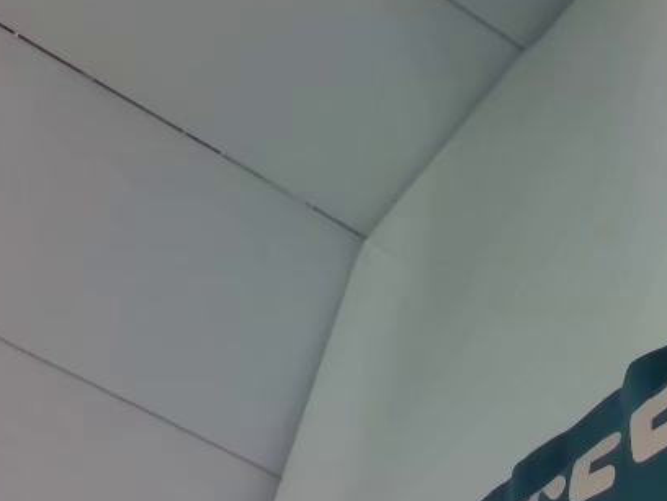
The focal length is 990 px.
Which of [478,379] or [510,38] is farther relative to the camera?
[510,38]

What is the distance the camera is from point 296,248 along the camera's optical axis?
130.0 centimetres

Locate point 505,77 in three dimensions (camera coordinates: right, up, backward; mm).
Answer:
(195, 195, -1113)

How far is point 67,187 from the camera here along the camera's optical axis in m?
1.18

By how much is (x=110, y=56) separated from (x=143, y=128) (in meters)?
0.10

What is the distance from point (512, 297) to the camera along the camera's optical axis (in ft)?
2.45

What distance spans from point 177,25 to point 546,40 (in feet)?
1.38

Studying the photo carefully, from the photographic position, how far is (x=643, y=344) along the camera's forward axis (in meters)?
0.53

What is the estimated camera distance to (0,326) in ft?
3.51

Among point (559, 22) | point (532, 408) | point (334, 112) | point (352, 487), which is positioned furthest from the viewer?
point (334, 112)

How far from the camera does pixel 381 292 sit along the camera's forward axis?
113.3cm

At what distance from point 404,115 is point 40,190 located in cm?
42.8

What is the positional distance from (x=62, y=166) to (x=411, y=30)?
434 millimetres

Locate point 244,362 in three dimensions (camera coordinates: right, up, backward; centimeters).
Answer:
(-10.5, -13.3, -117.8)

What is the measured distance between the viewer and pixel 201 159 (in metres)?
1.28

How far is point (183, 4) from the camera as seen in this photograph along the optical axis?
1.13 m
